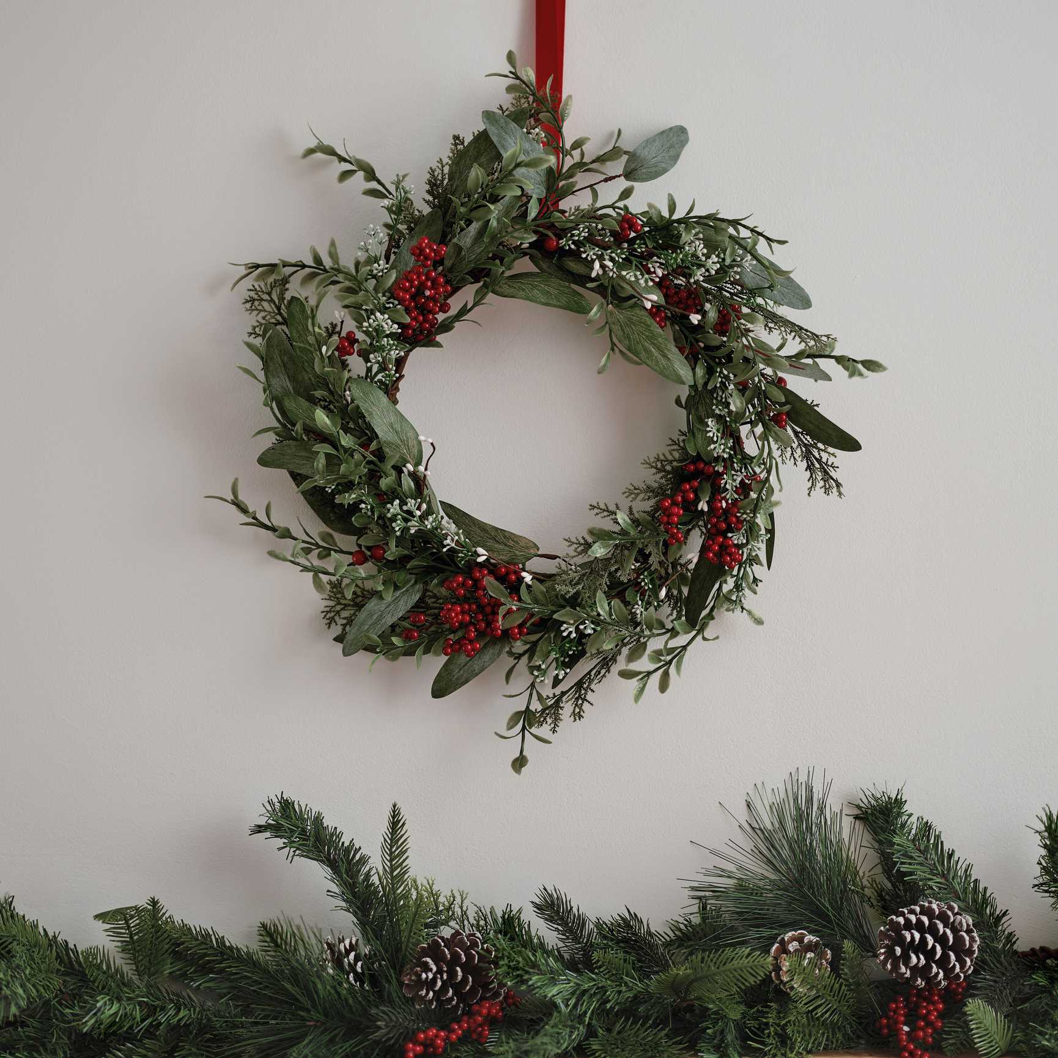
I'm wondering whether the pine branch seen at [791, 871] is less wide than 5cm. No.
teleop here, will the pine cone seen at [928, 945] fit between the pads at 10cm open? Yes.
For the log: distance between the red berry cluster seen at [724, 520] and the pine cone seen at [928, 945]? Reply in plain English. Straight-line distance, the red berry cluster seen at [724, 520] to the pine cone seen at [928, 945]: 30.2cm.
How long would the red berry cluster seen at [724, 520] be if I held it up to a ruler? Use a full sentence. In the real world, the longest dimension of the red berry cluster seen at [724, 520] is about 6.4cm.
